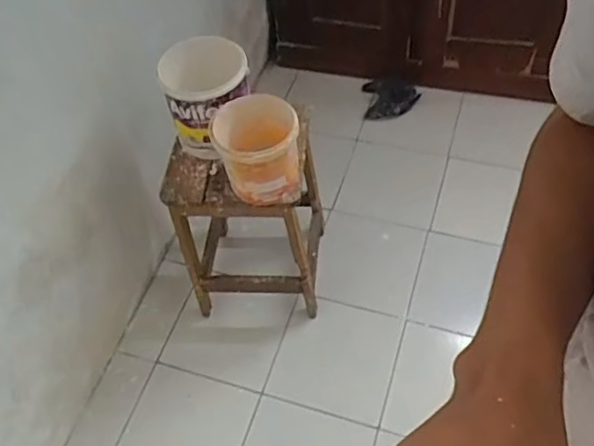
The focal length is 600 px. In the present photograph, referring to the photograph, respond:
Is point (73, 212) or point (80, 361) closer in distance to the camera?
point (73, 212)

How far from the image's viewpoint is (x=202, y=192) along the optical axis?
1284 millimetres

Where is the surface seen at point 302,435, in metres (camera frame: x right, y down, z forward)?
(0.014, 0.513, 1.460)

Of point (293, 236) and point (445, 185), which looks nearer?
point (293, 236)

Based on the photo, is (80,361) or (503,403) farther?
(80,361)

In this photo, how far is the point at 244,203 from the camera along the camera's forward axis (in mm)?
1235

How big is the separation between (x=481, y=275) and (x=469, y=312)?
0.370 feet

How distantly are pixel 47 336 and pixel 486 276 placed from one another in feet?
3.68

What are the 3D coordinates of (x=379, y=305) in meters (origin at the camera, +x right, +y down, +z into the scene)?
(0.228, 0.230, 1.674)

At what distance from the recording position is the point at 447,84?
2089 mm

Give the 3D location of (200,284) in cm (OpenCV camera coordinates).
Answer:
(-24.1, 15.3, 151.0)

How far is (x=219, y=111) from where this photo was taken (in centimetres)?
116.9

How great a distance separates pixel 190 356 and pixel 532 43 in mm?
1493

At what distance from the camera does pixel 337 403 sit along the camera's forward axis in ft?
4.92

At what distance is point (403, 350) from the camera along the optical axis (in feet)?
5.15

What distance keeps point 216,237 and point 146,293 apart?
0.31 meters

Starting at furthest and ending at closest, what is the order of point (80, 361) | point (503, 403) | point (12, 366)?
point (80, 361)
point (12, 366)
point (503, 403)

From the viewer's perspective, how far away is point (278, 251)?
181.0 centimetres

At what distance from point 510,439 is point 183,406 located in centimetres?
139.7

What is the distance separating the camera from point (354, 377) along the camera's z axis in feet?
5.04

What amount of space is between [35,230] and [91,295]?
30.9 cm

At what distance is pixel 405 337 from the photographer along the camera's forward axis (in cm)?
158.3

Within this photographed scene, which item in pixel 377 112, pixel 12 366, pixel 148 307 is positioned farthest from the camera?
pixel 377 112
